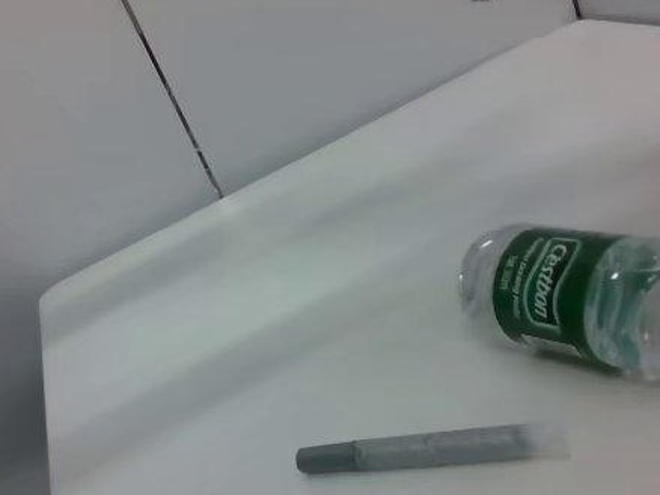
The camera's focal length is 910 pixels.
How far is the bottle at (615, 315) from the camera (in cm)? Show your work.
Actual span ≈ 5.8 cm
Edge pixels: (610, 367), (623, 236)
Apparent span = √((623 − 610)² + (367 − 236)²) = 132 px
Depth = focal length × actual span ÷ apparent span = 910 × 5.8 ÷ 132 = 40.0 cm
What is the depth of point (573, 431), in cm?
40.4
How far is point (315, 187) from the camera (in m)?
0.81
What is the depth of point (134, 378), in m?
0.62
